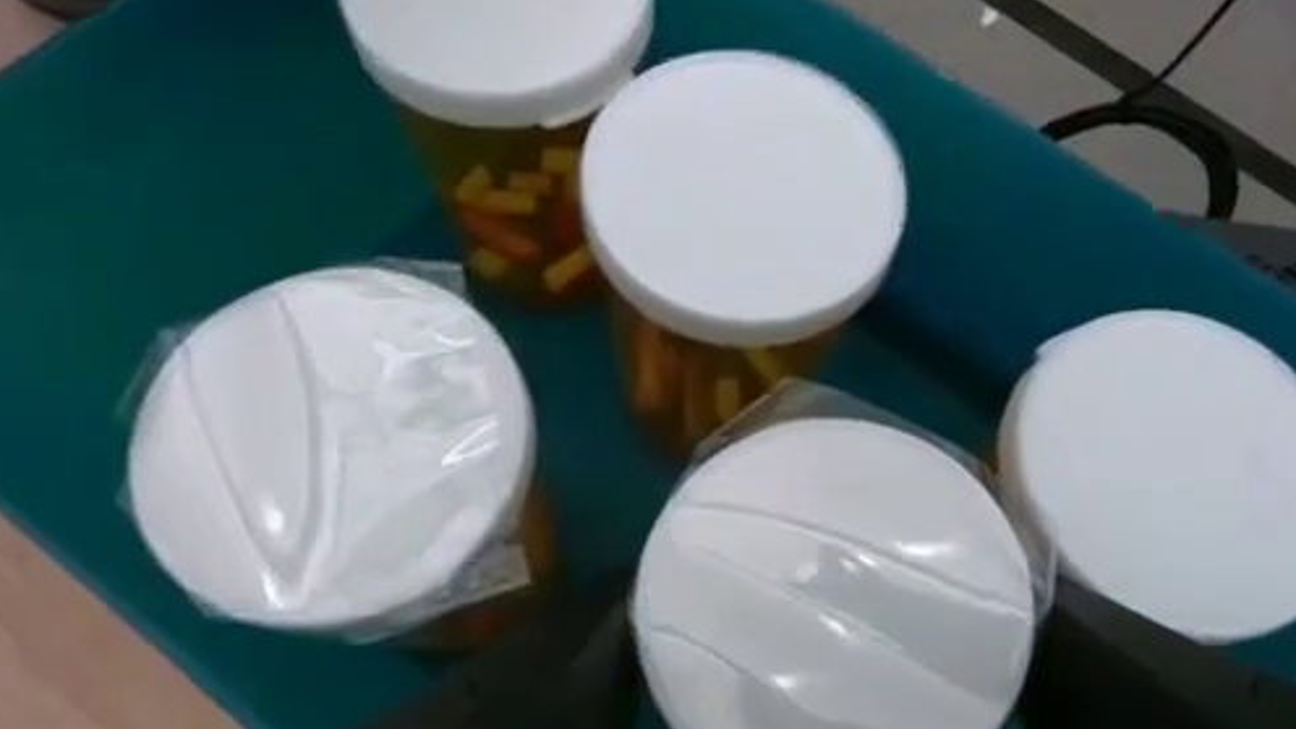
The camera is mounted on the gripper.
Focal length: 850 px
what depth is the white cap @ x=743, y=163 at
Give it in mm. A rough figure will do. 116 millimeters
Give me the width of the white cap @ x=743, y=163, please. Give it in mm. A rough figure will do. 43 millimeters
